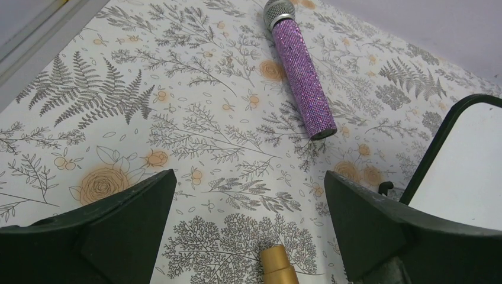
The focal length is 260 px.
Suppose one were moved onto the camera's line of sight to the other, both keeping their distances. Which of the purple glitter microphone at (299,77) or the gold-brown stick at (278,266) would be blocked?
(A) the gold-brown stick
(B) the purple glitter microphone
B
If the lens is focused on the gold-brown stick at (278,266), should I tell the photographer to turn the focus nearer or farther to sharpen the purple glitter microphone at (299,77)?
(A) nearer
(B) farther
B
